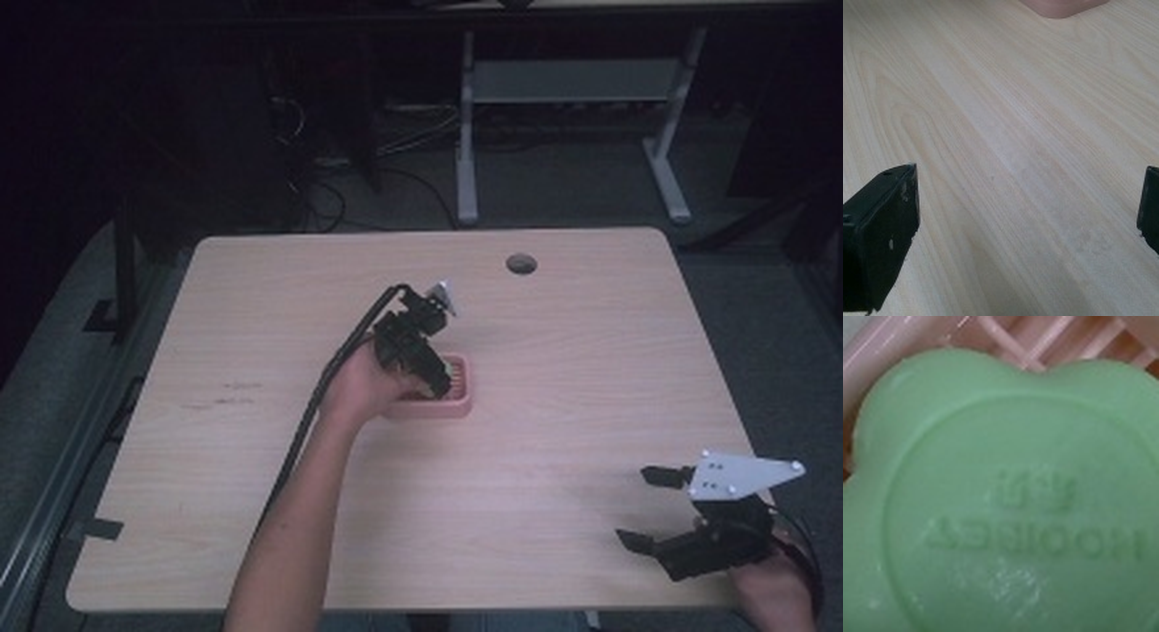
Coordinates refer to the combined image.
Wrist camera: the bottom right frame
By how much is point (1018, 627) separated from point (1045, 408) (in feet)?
0.087

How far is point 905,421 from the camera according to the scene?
0.071 m

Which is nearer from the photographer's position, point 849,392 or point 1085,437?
point 1085,437

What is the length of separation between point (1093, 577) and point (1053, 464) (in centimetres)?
1.4

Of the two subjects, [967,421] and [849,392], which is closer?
[967,421]

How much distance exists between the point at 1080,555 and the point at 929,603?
1.8 cm

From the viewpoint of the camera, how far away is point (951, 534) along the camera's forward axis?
0.067m

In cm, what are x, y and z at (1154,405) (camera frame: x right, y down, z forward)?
(2.0, -0.9, 7.7)

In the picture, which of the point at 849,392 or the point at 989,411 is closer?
the point at 989,411

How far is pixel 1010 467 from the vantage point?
69mm

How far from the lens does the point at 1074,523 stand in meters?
0.069

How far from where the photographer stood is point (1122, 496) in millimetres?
70

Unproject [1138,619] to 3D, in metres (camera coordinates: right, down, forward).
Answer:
(0.016, 0.017, 0.069)

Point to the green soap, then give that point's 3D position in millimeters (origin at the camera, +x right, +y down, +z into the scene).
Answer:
(1026,571), at (3, 11, 68)

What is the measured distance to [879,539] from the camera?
6.7 cm

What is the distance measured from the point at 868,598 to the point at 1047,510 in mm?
23

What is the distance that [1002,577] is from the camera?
6.7cm

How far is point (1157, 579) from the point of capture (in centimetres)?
7.0
